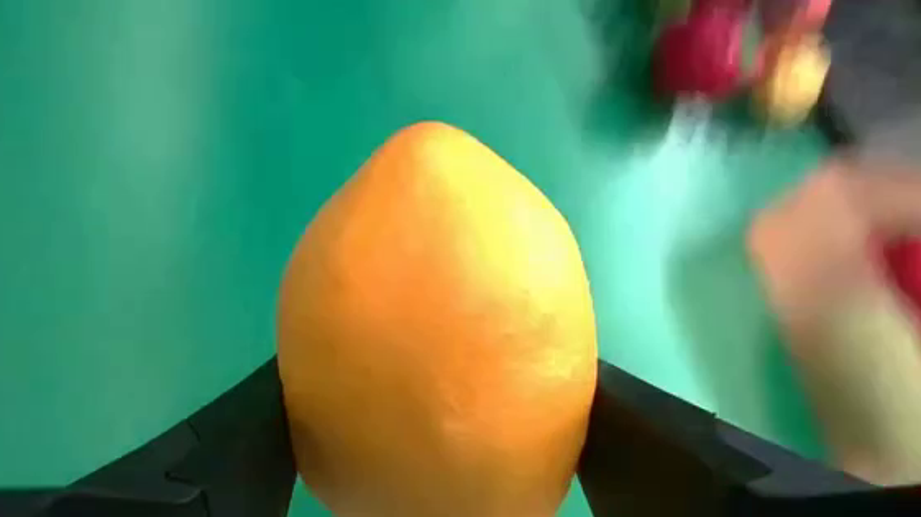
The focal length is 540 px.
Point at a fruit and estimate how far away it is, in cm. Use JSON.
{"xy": [439, 345], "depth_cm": 7.2}
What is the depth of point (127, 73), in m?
0.248
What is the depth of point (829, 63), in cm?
49.7
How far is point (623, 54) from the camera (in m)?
0.403
